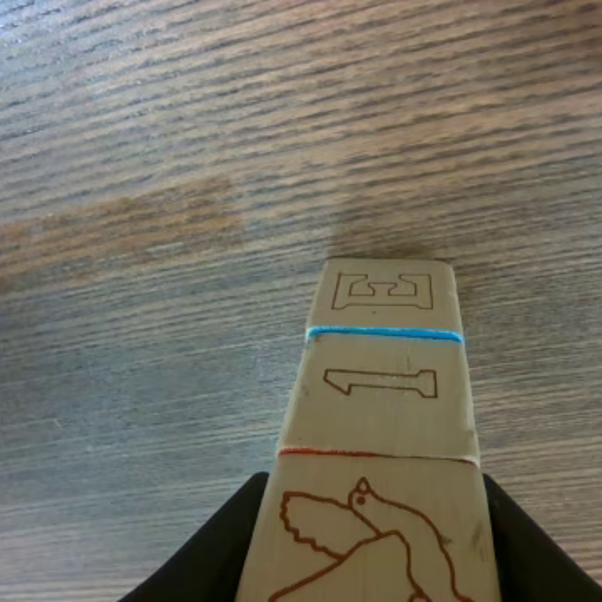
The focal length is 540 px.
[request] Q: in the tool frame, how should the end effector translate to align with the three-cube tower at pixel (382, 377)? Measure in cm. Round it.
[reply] right: 0 cm; up: 2 cm
